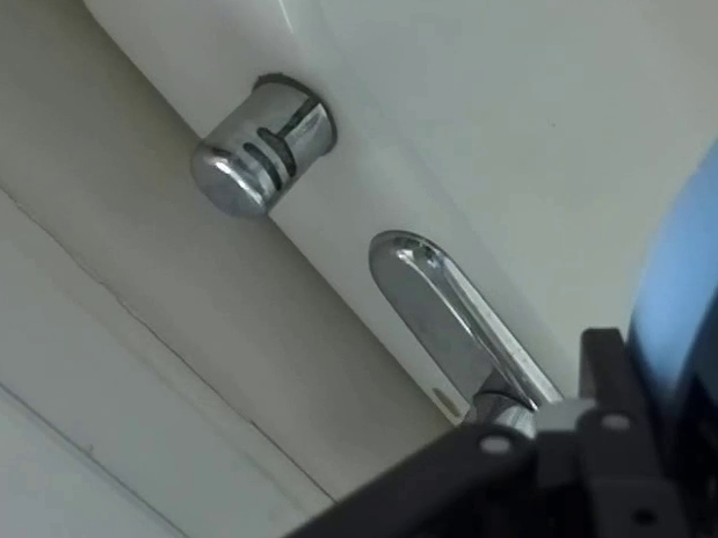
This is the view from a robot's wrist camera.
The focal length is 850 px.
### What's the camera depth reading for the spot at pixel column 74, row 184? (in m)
0.458 meters

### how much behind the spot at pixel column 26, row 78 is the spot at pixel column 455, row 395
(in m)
0.091 meters

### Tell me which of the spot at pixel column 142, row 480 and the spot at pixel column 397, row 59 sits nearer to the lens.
The spot at pixel column 397, row 59

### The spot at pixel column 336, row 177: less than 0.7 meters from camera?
Yes

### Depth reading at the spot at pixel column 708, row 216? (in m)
0.128 meters

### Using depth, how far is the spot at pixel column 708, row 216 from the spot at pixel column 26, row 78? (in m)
0.390 meters

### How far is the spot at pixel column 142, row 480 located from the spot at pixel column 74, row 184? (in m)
0.161 meters

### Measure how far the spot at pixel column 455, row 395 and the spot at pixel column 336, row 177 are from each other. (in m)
0.173 meters

